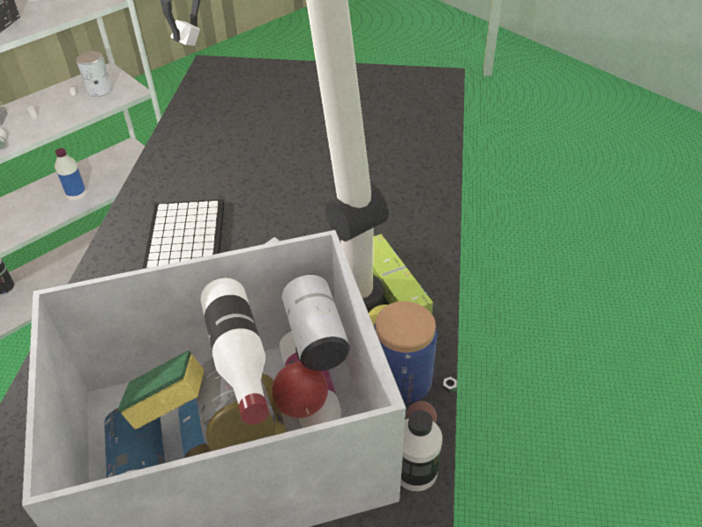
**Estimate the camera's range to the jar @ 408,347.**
93.1cm

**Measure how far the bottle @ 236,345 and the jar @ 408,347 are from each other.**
24.1cm

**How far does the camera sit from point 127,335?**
98.7cm

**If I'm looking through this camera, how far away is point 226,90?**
164.0cm

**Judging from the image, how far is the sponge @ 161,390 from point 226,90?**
98.5cm

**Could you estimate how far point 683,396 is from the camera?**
197.2cm

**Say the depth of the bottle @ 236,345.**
81.2cm

